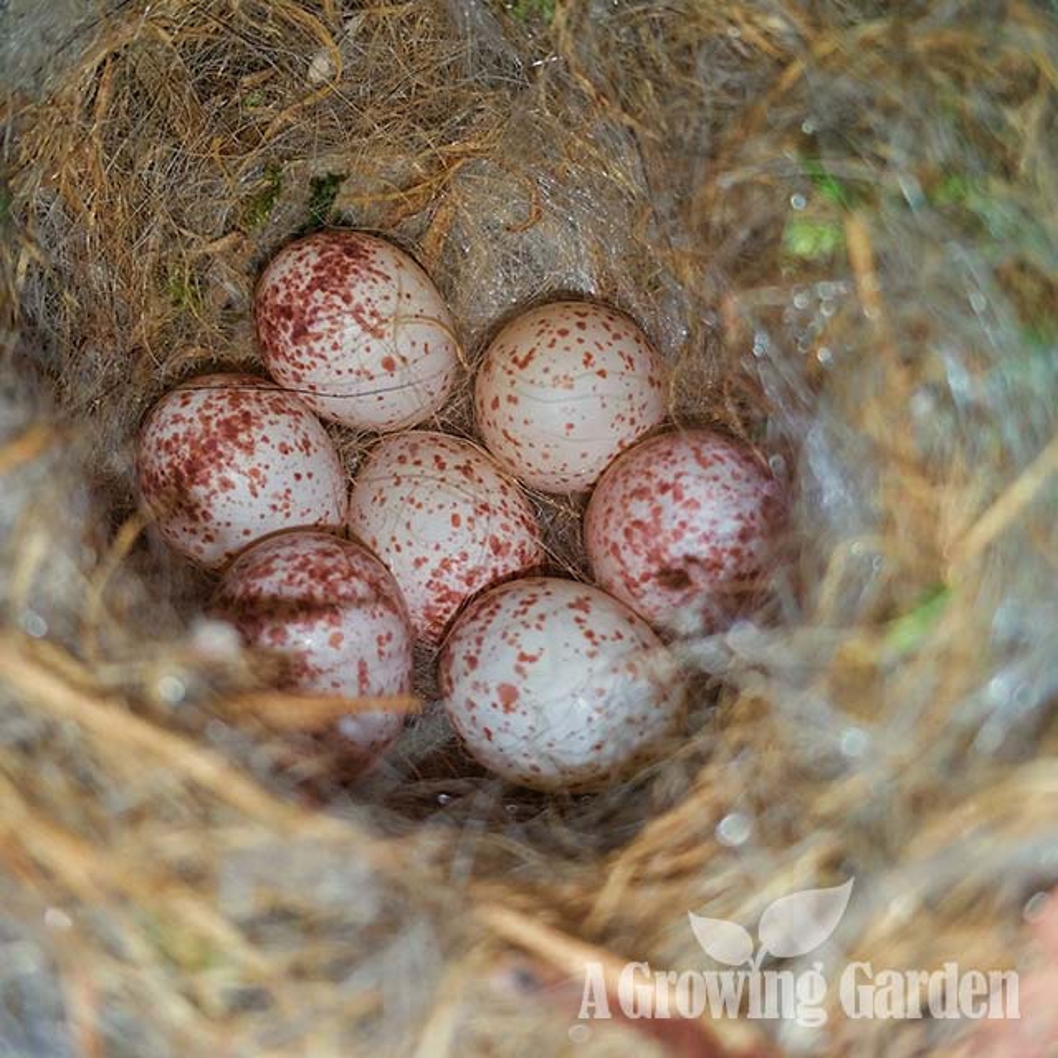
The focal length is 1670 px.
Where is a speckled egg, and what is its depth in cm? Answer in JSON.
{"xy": [557, 685], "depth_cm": 10.0}
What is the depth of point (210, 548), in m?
0.108
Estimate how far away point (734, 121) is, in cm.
10.0
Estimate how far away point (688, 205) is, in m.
0.105
